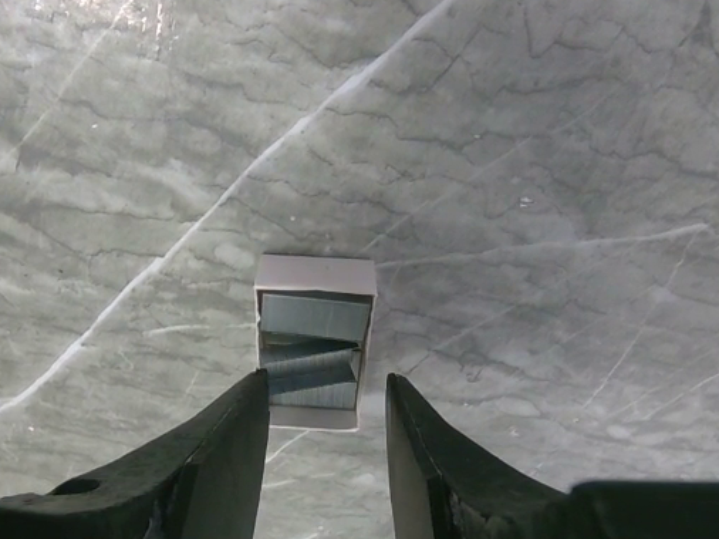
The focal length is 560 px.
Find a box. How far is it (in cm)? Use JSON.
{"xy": [313, 302], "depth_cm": 13.7}
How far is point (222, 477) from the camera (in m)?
0.097
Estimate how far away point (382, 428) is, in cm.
19.0
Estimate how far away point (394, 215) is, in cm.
13.6
